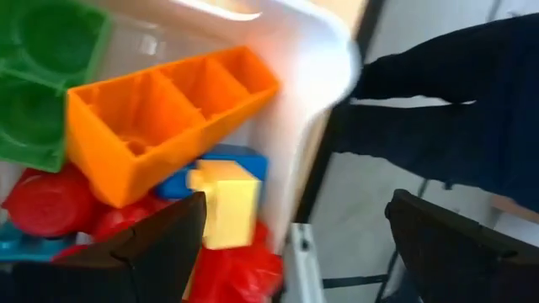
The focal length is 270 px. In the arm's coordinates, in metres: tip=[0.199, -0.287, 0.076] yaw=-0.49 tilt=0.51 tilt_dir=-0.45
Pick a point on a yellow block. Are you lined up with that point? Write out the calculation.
Yellow block: at (227, 202)
Where the gripper would land: (247, 164)
Error right in the picture ≈ -0.022 m
Error up in the picture ≈ -0.004 m
Picture right, in the arm's axes = (cos(yaw), sin(yaw)) = (cos(-0.49), sin(-0.49)) = (0.882, -0.471)
Picture up, in the arm's axes = (-sin(yaw), cos(yaw)) = (0.471, 0.882)
Move = error right * picture right + error up * picture up = -0.022 * (0.882, -0.471) + (-0.004) * (0.471, 0.882) = (-0.021, 0.007) m
Target = tip + move = (0.199, -0.287) + (-0.021, 0.007) = (0.178, -0.280) m
Distance to move = sqrt((-0.021)^2 + 0.007^2) = 0.022 m
Lined up (within 0.02 m)? 0.022 >= 0.02, so no
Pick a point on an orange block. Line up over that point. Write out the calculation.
Orange block: at (168, 118)
Where the gripper would land: (247, 164)
Error right in the picture ≈ -0.040 m
Error up in the picture ≈ 0.033 m
Picture right, in the arm's axes = (cos(yaw), sin(yaw)) = (cos(-0.49), sin(-0.49)) = (0.882, -0.471)
Picture up, in the arm's axes = (-sin(yaw), cos(yaw)) = (0.471, 0.882)
Move = error right * picture right + error up * picture up = -0.040 * (0.882, -0.471) + 0.033 * (0.471, 0.882) = (-0.020, 0.048) m
Target = tip + move = (0.199, -0.287) + (-0.020, 0.048) = (0.179, -0.239) m
Distance to move = sqrt((-0.020)^2 + 0.048^2) = 0.052 m
Already lined up (within 0.02 m)? 0.052 >= 0.02, so no
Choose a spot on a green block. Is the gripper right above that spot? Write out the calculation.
Green block: at (38, 76)
Where the gripper would land: (247, 164)
Error right in the picture ≈ -0.080 m
Error up in the picture ≈ 0.049 m
Picture right, in the arm's axes = (cos(yaw), sin(yaw)) = (cos(-0.49), sin(-0.49)) = (0.882, -0.471)
Picture up, in the arm's axes = (-sin(yaw), cos(yaw)) = (0.471, 0.882)
Move = error right * picture right + error up * picture up = -0.080 * (0.882, -0.471) + 0.049 * (0.471, 0.882) = (-0.047, 0.081) m
Target = tip + move = (0.199, -0.287) + (-0.047, 0.081) = (0.152, -0.206) m
Distance to move = sqrt((-0.047)^2 + 0.081^2) = 0.094 m
Lined up (within 0.02 m)? 0.094 >= 0.02, so no
